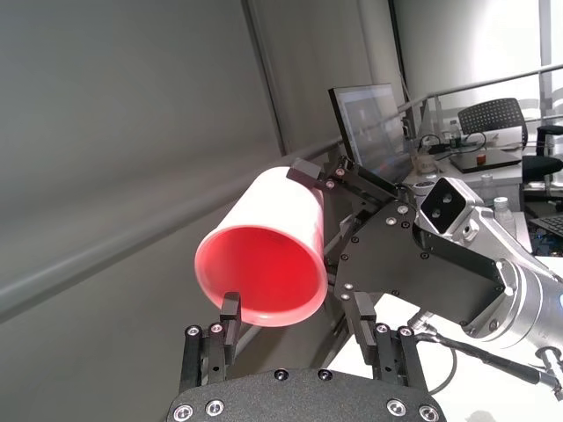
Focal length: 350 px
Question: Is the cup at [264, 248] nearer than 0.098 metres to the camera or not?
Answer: no

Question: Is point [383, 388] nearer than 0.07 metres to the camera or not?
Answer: no

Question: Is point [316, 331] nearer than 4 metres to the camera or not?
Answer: yes

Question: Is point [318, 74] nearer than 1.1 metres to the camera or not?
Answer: no

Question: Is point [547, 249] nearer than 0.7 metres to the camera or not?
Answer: no

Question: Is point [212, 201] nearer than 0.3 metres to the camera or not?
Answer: no

